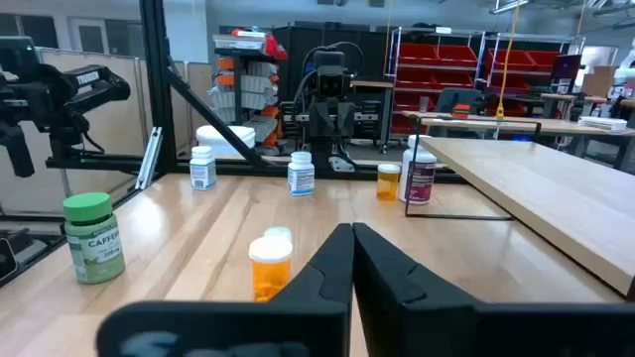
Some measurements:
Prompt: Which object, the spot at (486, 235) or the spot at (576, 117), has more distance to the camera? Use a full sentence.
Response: From the camera's viewpoint, the farther of the spot at (486, 235) and the spot at (576, 117) is the spot at (576, 117).

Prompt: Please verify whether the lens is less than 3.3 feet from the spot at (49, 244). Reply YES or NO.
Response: YES

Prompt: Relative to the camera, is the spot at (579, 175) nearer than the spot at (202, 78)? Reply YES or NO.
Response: YES

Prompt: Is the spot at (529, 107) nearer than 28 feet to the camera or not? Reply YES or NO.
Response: YES

